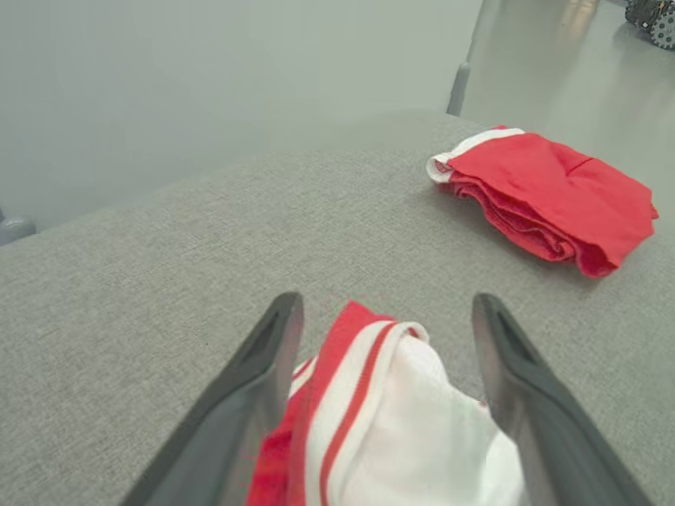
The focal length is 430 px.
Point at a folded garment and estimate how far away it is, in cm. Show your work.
Position in the image: (558, 192)
Opposite edges: (455, 147), (638, 246)
Span in the image = √((638 - 455)² + (246 - 147)²) = 208 px
Physical span ≈ 14.9 cm
Depth = focal length · physical span / span in the image = 430 · 14.9 / 208 = 30.8 cm
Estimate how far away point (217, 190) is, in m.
0.285
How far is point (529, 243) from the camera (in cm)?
29.4
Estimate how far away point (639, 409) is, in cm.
23.5
